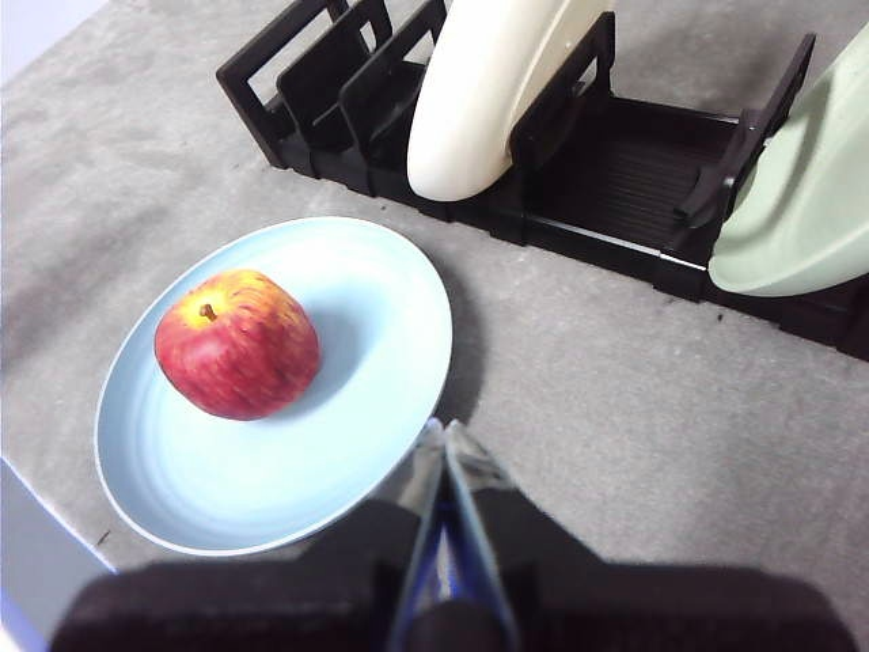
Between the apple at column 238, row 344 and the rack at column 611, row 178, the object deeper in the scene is the rack.
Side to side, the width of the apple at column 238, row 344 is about 69 millimetres.
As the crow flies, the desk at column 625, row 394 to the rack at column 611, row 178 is 139 millimetres.
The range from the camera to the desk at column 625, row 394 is 287 millimetres.
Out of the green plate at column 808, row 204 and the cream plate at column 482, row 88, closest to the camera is the cream plate.
